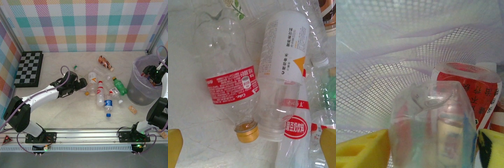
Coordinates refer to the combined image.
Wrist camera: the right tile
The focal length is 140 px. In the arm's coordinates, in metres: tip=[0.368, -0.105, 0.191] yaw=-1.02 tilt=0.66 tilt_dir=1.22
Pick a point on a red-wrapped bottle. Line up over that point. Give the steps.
Red-wrapped bottle: pixel (475, 91)
Where the gripper would land: (434, 136)
Error right in the picture ≈ 0.022 m
Error up in the picture ≈ 0.030 m
Picture right, in the arm's axes = (cos(yaw), sin(yaw)) = (cos(-1.02), sin(-1.02)) = (0.523, -0.852)
Picture up, in the arm's axes = (-sin(yaw), cos(yaw)) = (0.852, 0.523)
Move = error right × picture right + error up × picture up = 0.022 × (0.523, -0.852) + 0.030 × (0.852, 0.523) = (0.037, -0.003) m
New position = tip + move = (0.368, -0.105) + (0.037, -0.003) = (0.405, -0.108) m
Distance to move = √(0.037² + (-0.003)²) = 0.037 m
Already lined up (within 0.02 m)? 0.037 ≥ 0.02, so no
